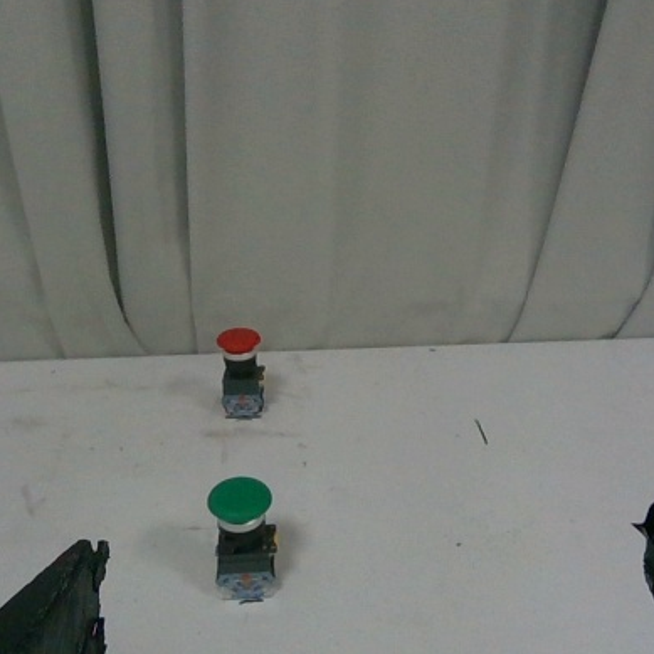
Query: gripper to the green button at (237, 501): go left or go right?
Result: Left.
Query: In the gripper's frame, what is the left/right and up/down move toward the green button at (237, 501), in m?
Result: Left: 0.042 metres, down: 0.189 metres.
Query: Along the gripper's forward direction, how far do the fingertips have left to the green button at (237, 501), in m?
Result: Roughly 0.241 metres.
